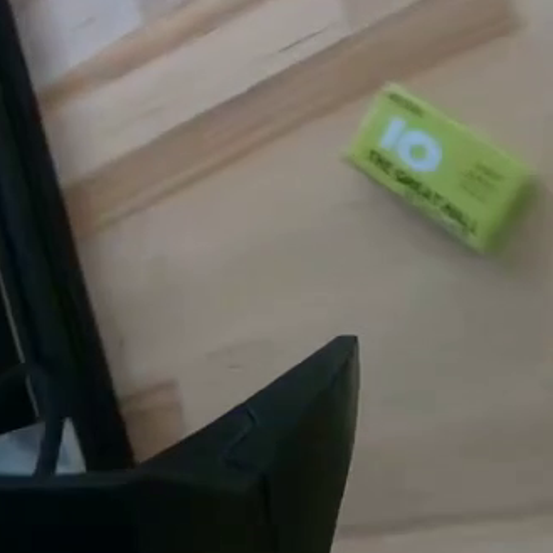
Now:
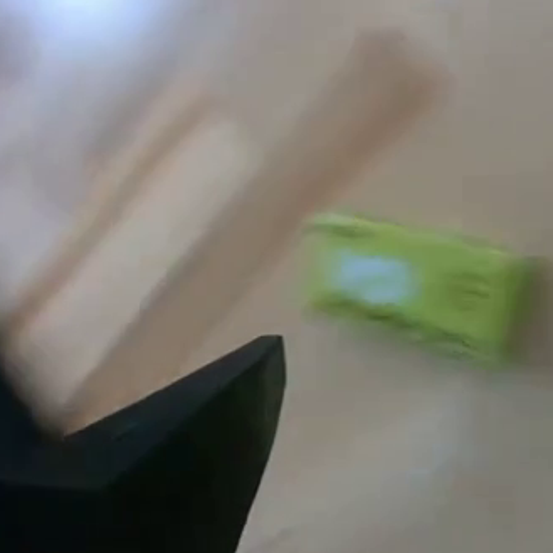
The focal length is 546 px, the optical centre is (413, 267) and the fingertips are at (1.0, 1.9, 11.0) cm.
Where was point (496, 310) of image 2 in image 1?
[498, 204]
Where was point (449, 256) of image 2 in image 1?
[478, 150]
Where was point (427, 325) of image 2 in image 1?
[441, 199]
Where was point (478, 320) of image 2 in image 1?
[482, 207]
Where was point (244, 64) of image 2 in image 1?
out of view
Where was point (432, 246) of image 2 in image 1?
[468, 138]
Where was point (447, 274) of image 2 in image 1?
[472, 164]
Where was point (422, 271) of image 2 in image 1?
[453, 155]
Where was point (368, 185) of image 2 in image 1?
[439, 76]
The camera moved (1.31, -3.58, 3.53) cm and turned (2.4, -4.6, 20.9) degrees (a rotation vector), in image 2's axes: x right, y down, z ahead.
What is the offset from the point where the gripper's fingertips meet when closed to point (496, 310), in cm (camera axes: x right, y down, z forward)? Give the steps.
Match in image 1: (498, 204)
Lens distortion: small
Without the rotation = (498, 204) rotated by (-2.4, 4.6, -20.9) degrees = (518, 192)
Shift in y = 192 − 310 = -118 px
Pixels from centre = 192 − 267 = -75 px
Depth = (focal length × move down − pixels from centre × move ahead) / shift = (546 × (-3.58) − (-75) × 3.53) / (-118) = (-1954.68 − (-264.75)) / (-118) = -1689.93 / (-118) = 14.3 cm
Right of the camera = (x − centre x) × depth / focal length = (496 − 413) × 14.3 / 546 = 2.2 cm
Down from the camera = (y − centre y) × depth / focal length = (310 − 267) × 14.3 / 546 = 1.1 cm
From the fingertips = (right, down, depth) − fingertips = (2.2, 1.1, 14.3) − (1.0, 1.9, 11.0) = (1.2, -0.8, 3.3) cm
Between the fingers? no
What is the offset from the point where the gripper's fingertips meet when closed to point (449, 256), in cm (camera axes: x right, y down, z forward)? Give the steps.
Match in image 1: (478, 150)
Lens distortion: small
Without the rotation = (478, 150) rotated by (-2.4, 4.6, -20.9) degrees = (479, 149)
Shift in y = 149 − 256 = -107 px
Pixels from centre = 149 − 267 = -118 px
Depth = (focal length × move down − pixels from centre × move ahead) / shift = (546 × (-3.58) − (-118) × 3.53) / (-107) = (-1954.68 − (-416.54)) / (-107) = -1538.14 / (-107) = 14.4 cm
Right of the camera = (x − centre x) × depth / focal length = (449 − 413) × 14.4 / 546 = 0.9 cm
Down from the camera = (y − centre y) × depth / focal length = (256 − 267) × 14.4 / 546 = -0.3 cm
From the fingertips = (right, down, depth) − fingertips = (0.9, -0.3, 14.4) − (1.0, 1.9, 11.0) = (-0.1, -2.2, 3.4) cm
Between the fingers? no
